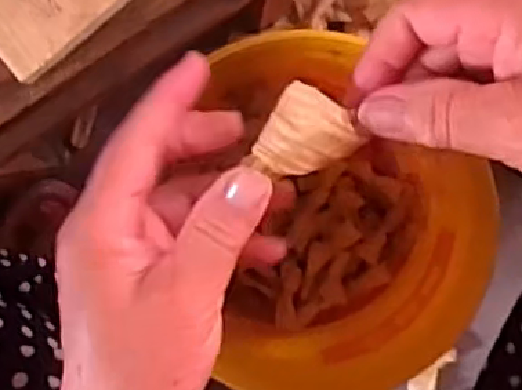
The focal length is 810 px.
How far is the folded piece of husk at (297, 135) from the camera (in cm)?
29.4
